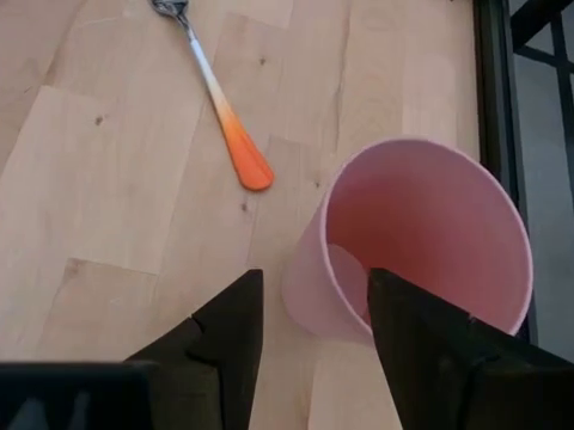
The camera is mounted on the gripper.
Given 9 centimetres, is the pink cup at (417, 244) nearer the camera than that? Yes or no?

no

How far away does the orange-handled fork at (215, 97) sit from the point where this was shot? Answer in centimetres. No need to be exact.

approx. 25 centimetres

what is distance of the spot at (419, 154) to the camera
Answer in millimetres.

approx. 152 millimetres

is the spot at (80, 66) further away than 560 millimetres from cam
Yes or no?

no

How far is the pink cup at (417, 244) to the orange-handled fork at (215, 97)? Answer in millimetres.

approx. 153 millimetres

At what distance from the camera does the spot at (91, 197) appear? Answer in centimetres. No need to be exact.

approx. 21 centimetres

